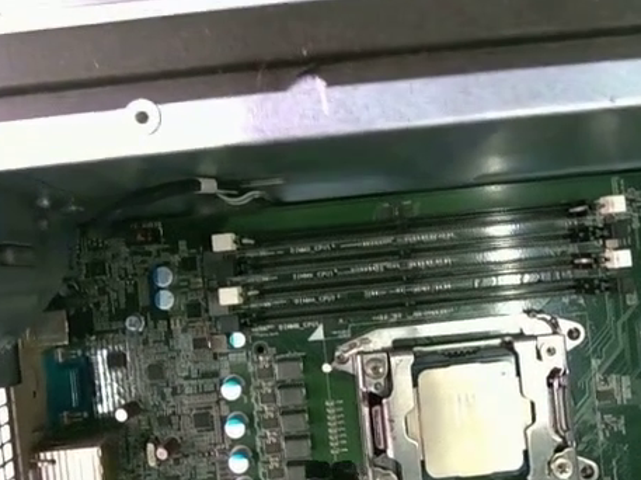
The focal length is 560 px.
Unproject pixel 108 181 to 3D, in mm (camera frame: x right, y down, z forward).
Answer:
(-58, -16, 151)

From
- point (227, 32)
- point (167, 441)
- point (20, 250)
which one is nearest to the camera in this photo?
point (227, 32)

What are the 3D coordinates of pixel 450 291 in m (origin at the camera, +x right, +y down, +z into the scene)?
(0.052, 0.021, 0.224)

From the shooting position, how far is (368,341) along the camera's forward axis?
8.70 inches

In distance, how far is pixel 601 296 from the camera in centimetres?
22.8

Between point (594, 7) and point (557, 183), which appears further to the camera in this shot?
point (557, 183)

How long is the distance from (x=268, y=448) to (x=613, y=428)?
0.460ft

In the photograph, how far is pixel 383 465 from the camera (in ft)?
0.714

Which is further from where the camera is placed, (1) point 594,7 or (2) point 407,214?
(2) point 407,214

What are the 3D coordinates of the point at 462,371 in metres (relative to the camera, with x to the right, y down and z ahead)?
(0.055, 0.051, 0.215)

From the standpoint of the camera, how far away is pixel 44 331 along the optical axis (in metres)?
0.193

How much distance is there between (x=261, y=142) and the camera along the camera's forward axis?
3.00 inches

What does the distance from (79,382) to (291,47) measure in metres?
0.185

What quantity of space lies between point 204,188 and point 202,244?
49 millimetres

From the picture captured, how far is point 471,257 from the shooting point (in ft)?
0.737

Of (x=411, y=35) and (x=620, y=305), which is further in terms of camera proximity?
(x=620, y=305)

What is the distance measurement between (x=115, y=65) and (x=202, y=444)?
0.179 m

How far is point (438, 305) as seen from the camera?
0.732 feet

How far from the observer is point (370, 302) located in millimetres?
223

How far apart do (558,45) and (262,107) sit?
41mm

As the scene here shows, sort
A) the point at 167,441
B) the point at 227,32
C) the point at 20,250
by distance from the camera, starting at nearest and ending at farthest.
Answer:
the point at 227,32, the point at 20,250, the point at 167,441

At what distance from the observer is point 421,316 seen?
22.3cm

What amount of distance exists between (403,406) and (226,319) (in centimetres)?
7.6
